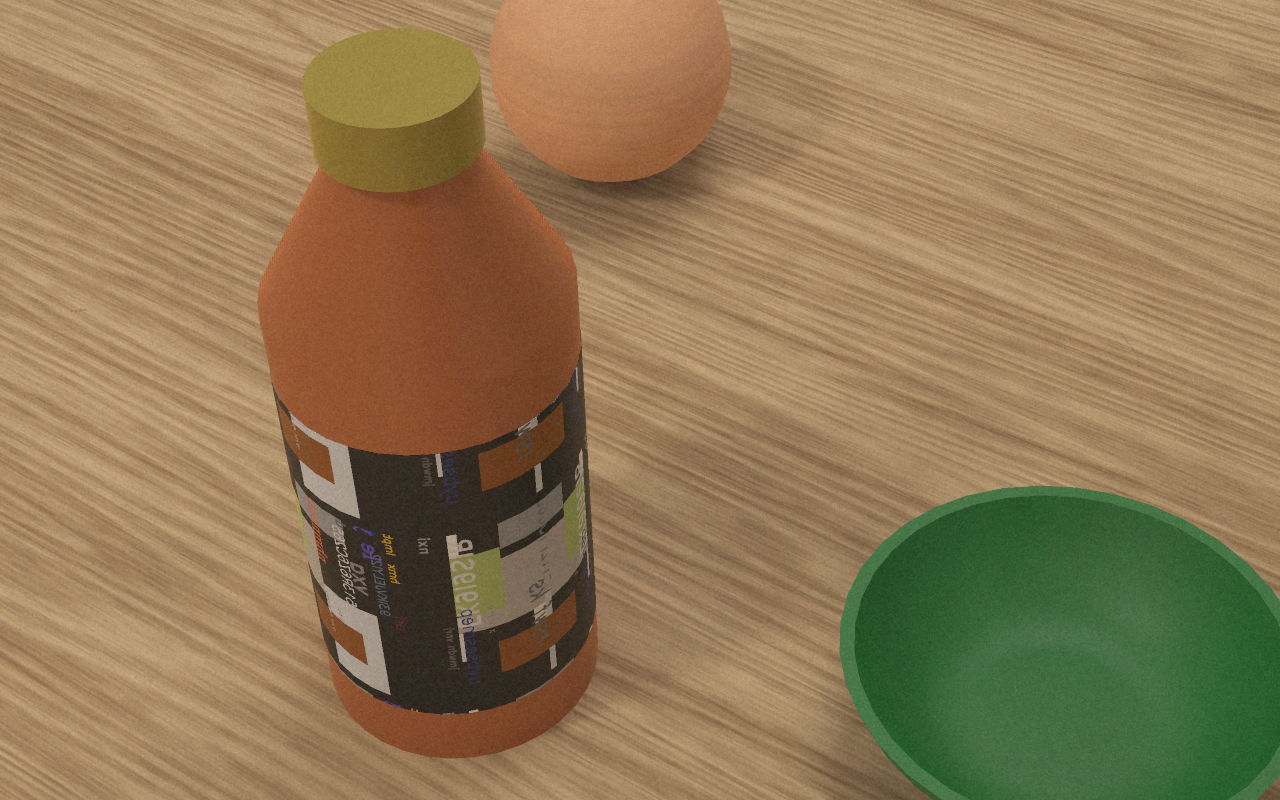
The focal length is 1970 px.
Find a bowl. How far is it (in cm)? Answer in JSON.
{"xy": [1065, 652], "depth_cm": 42.5}
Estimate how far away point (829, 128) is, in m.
0.575
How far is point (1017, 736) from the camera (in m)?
0.409
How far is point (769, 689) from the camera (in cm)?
42.5
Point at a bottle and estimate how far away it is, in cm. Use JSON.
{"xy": [432, 409], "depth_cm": 34.5}
